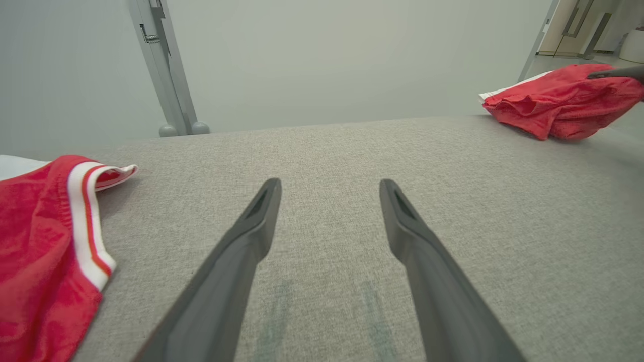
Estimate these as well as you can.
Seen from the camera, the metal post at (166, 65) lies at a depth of 49 centimetres.
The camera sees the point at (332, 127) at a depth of 32 centimetres.
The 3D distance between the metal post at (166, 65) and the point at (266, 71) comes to 20 centimetres.
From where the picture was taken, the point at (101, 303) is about 12 centimetres away.
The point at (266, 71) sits 55 centimetres from the camera.
